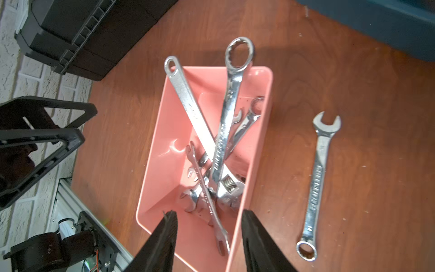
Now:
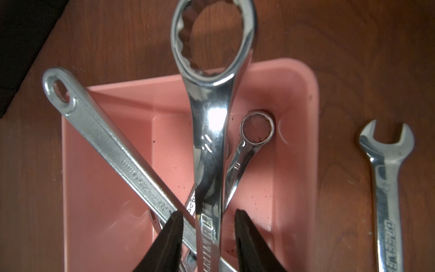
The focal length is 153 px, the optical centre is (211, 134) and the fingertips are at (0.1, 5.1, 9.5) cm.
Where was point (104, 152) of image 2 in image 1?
[182, 97]
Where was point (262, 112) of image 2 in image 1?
[262, 97]
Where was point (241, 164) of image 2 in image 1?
[246, 126]
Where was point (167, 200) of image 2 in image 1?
[205, 125]
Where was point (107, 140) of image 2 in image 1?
[185, 91]
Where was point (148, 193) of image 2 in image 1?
[196, 121]
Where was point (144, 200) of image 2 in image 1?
[193, 126]
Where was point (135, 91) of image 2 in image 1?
[200, 71]
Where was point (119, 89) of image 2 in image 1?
[193, 69]
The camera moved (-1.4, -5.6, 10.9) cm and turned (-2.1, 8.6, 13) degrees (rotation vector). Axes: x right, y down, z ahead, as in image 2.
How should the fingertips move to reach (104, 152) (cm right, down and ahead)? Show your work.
Same point in image 1: (182, 97)
Lens distortion: small, but non-square pixels can throw off triangulation
Depth by eye ≈ 10.1 cm
Right of the camera = (x - centre x) × depth / focal length = (104 - 211) × 10.1 / 153 = -7.1 cm
Down from the camera = (y - centre y) × depth / focal length = (152 - 134) × 10.1 / 153 = 1.2 cm
Offset = (right, down, depth) - fingertips = (-7.1, 1.2, 10.1) - (0.1, 5.1, 9.5) = (-7.2, -3.9, 0.6) cm
Between the fingers? no
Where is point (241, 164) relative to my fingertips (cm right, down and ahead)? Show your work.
Same point in image 1: (246, 126)
Lens distortion: small
With the camera's turn undone = (246, 126) rotated by (2.1, -8.6, -13) degrees = (219, 116)
Disparity in y = 116 - 164 = -48 px
Pixels from centre = 116 - 134 = -18 px
Depth = (focal length × move down - pixels from centre × move ahead) / disparity = (153 × (-5.6) - (-18) × 10.9) / (-48) = (-856.8 - (-196.2)) / (-48) = -660.6 / (-48) = 13.8 cm
Right of the camera = (x - centre x) × depth / focal length = (241 - 211) × 13.8 / 153 = 2.7 cm
Down from the camera = (y - centre y) × depth / focal length = (164 - 134) × 13.8 / 153 = 2.7 cm
Offset = (right, down, depth) - fingertips = (2.7, 2.7, 13.8) - (0.1, 5.1, 9.5) = (2.6, -2.4, 4.3) cm
Between the fingers? no
